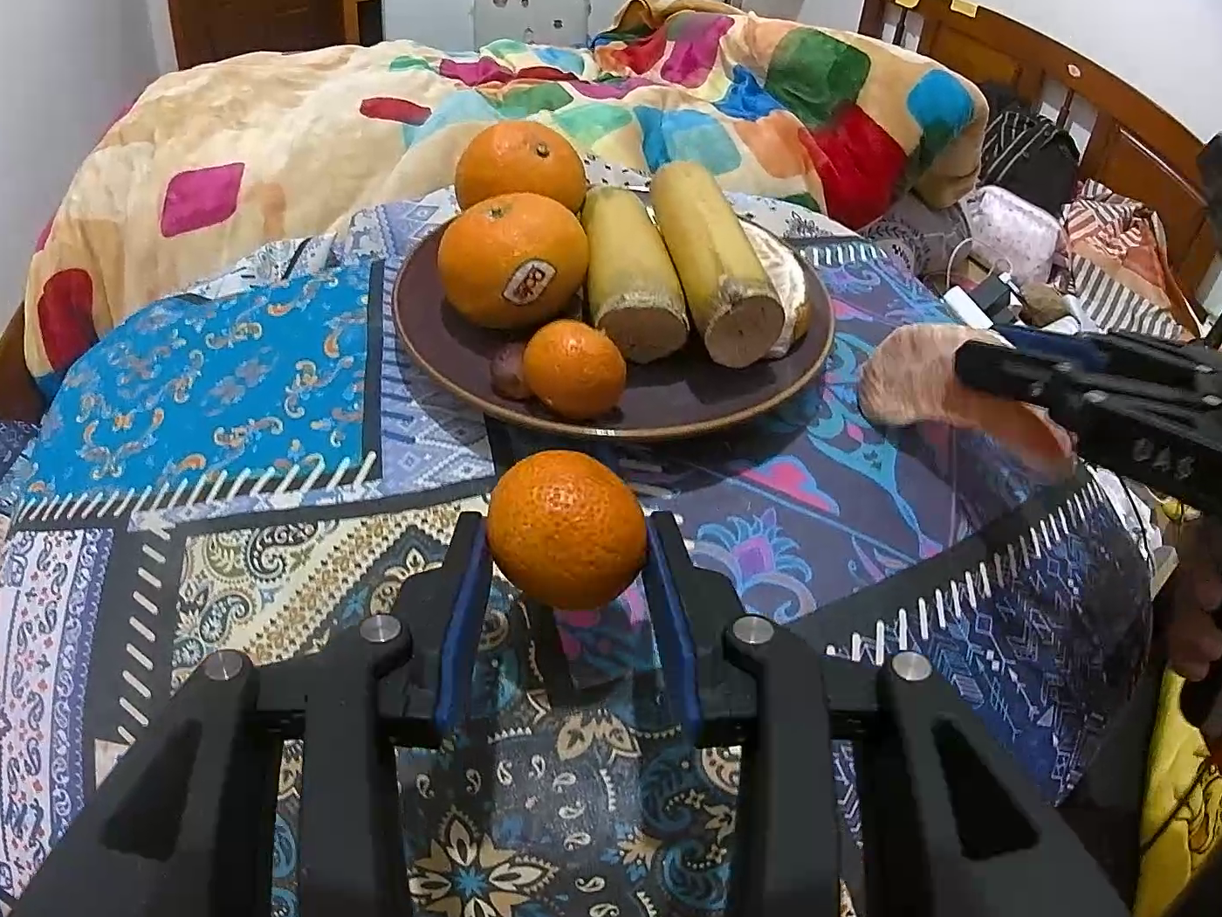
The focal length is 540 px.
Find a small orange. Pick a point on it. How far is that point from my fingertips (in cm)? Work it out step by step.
Where the fingertips would meet: at (568, 532), depth ≈ 13.1 cm
Small orange: at (565, 528), depth ≈ 10.4 cm
Ahead = object depth - fingertip depth = 10.4 - 13.1 = -2.7 cm
Right of the fingertips ≈ -0.1 cm
Down from the fingertips ≈ -0.8 cm
Total distance = √(ahead² + right² + down²) = √((-2.7)² + (-0.1)² + (-0.8)²) = 2.8 cm
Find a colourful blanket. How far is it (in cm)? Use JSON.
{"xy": [229, 157], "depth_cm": 42.9}
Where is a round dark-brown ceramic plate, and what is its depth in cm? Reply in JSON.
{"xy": [671, 398], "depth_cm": 19.4}
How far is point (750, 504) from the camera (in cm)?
17.2
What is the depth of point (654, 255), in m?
0.207
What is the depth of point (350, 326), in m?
0.230
